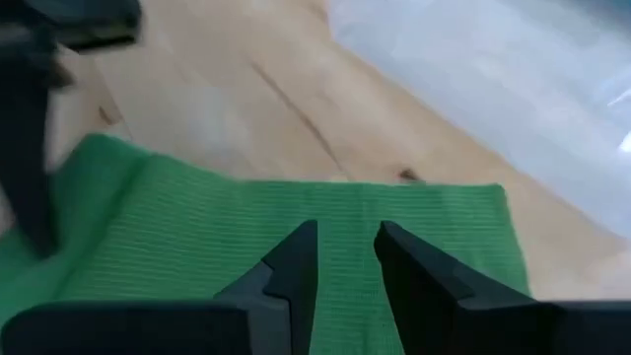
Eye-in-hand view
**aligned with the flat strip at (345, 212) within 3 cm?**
Yes.

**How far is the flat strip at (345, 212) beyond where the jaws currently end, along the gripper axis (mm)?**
48 mm.

